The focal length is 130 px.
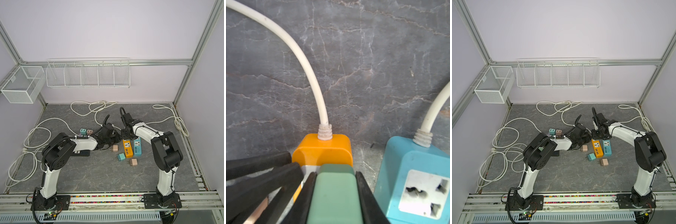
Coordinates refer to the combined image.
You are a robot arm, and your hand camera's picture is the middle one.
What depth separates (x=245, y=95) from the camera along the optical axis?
125 mm

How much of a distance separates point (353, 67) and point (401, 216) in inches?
4.92

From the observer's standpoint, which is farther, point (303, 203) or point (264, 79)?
point (264, 79)

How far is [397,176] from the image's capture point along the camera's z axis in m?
0.101

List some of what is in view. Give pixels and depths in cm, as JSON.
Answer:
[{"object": "green plug", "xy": [336, 194], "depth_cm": 6.9}, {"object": "blue power strip", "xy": [421, 180], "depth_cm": 10.0}]

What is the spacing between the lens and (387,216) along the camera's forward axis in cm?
10.5

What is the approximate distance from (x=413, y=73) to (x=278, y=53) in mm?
131

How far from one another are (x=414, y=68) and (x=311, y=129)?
113 mm

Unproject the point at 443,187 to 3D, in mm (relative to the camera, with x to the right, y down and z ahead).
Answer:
(81, 54, 101)

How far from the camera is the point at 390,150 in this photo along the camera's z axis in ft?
0.386

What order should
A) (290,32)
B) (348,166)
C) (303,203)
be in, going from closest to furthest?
1. (303,203)
2. (348,166)
3. (290,32)

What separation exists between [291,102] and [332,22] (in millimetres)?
81

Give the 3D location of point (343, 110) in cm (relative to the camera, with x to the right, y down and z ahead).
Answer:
(0.5, -0.2, 12.5)

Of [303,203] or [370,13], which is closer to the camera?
[303,203]

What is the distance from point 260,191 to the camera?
0.246ft

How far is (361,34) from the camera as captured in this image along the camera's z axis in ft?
0.379

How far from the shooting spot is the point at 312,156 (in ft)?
0.327

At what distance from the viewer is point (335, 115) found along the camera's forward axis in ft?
0.414
